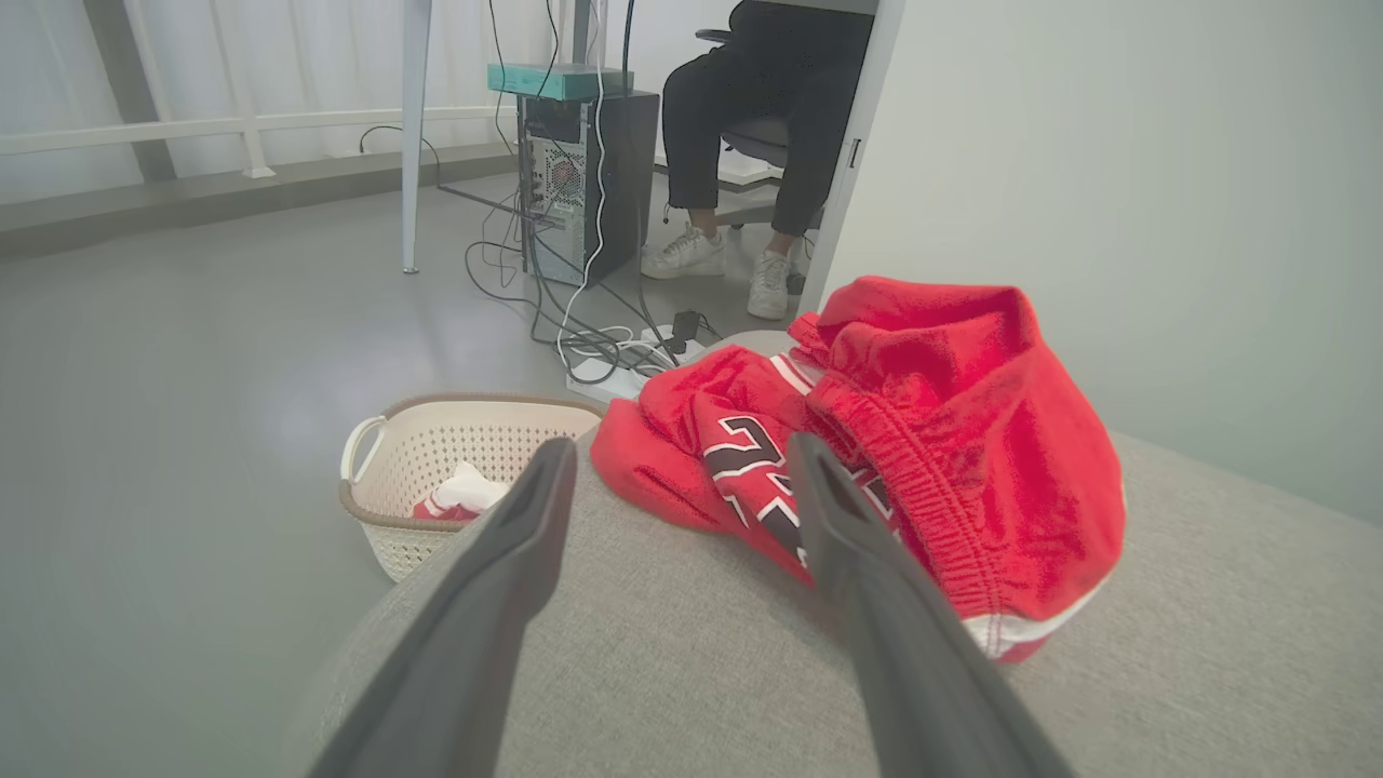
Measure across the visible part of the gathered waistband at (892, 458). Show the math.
Actual size ≈ 9.6 cm
Edges: (833, 374), (999, 611)
Size in pixels = sqrt((999 - 833)^2 + (611 - 374)^2) = 289 px
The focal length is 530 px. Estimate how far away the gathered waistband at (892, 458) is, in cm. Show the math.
Depth = focal length * actual size / size in pixels = 530 * 9.6 / 289 = 17.6 cm
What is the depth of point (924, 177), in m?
0.652
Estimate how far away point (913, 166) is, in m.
0.653
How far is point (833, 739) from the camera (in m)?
0.190
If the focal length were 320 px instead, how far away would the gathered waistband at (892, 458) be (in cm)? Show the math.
Depth = focal length * actual size / size in pixels = 320 * 9.6 / 289 = 10.6 cm
